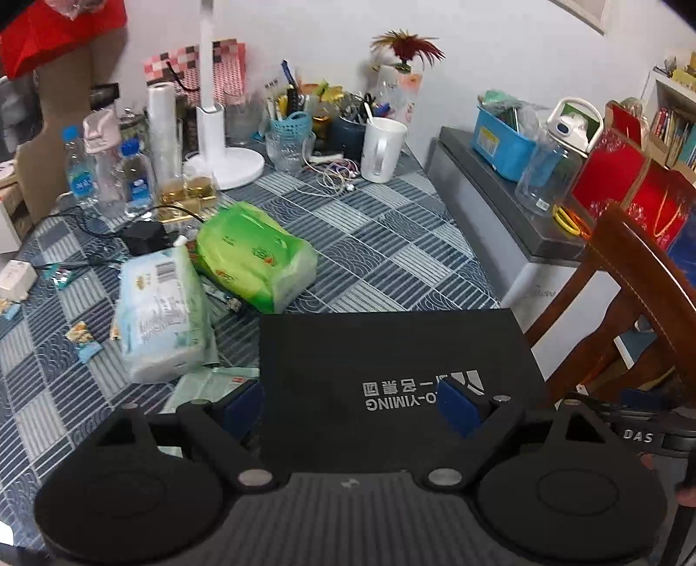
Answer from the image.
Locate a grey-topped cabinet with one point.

(x=500, y=183)

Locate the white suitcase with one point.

I don't see a white suitcase.

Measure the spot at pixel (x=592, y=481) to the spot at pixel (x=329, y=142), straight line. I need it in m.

0.733 m

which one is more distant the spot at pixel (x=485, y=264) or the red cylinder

There isn't a red cylinder in this view.

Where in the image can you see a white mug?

(x=383, y=147)

